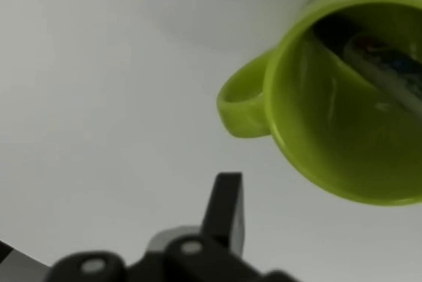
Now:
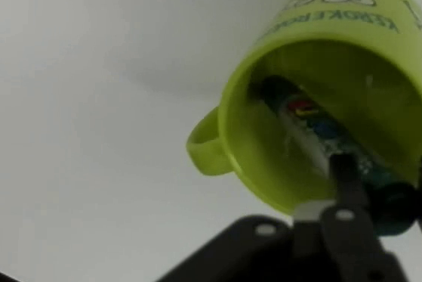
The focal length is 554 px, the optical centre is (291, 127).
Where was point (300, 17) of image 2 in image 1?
moved
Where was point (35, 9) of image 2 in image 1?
out of view
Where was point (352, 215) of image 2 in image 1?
on the gripper
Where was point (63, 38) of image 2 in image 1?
out of view
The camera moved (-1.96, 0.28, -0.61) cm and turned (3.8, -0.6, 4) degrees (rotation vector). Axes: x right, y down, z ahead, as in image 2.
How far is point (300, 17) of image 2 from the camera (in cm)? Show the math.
In image 1: it moved, so can't triangulate
Depth by eye ~ 21.6 cm
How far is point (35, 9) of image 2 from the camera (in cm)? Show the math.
In image 1: out of view, so can't triangulate
Depth by eye ~ 31.6 cm
